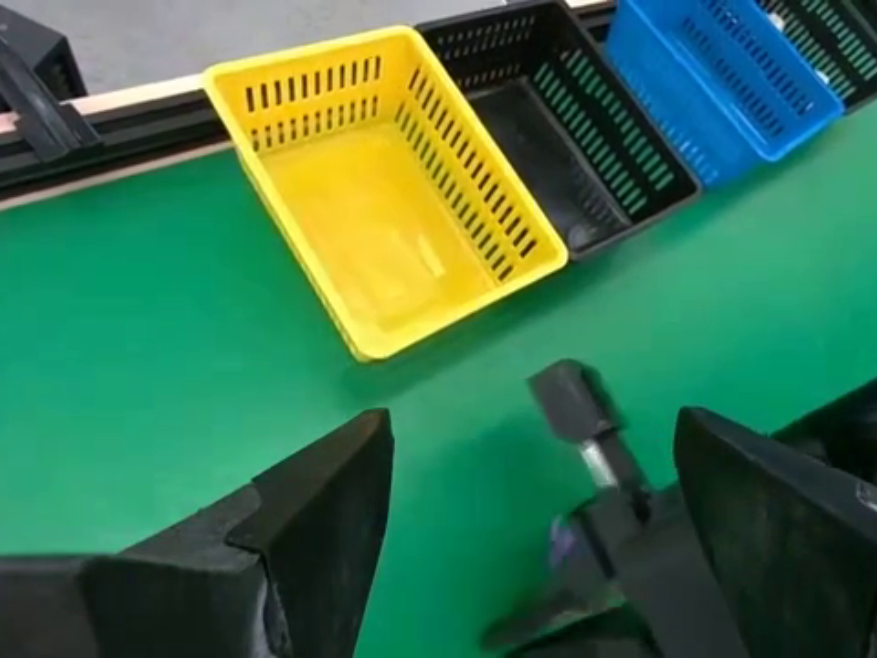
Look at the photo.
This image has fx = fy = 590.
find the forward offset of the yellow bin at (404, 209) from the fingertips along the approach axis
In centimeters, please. Approx. 22.8 centimeters.
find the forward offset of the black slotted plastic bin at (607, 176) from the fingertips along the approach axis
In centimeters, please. Approx. 28.7 centimeters.
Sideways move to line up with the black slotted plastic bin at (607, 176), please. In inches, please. Roughly 2.7 inches right.
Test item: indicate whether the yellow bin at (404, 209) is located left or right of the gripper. From what I can see, left.
